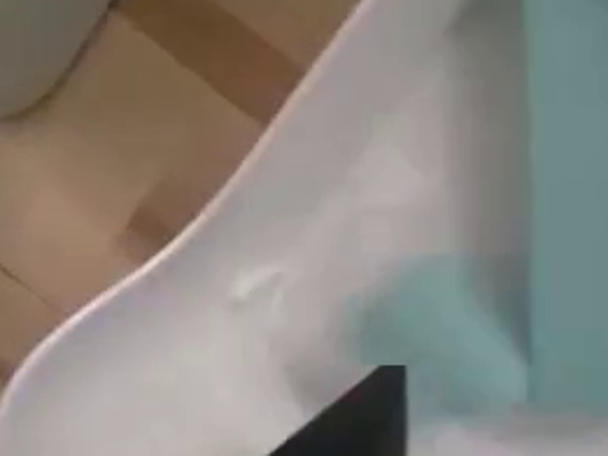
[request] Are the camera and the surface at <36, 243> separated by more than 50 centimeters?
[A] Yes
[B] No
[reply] [B]
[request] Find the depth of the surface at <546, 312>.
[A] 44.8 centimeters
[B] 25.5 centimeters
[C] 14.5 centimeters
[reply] [C]
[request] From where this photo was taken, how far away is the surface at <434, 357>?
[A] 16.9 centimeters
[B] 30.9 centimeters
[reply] [A]
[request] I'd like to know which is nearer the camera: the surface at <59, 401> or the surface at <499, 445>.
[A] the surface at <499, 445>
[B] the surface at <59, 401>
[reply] [B]
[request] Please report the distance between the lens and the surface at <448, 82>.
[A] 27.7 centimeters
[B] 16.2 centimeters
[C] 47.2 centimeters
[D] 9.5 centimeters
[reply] [B]
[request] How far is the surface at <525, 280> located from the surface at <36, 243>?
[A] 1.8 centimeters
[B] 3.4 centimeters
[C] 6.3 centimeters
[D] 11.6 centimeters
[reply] [D]
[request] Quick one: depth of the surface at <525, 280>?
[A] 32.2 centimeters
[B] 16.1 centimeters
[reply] [B]
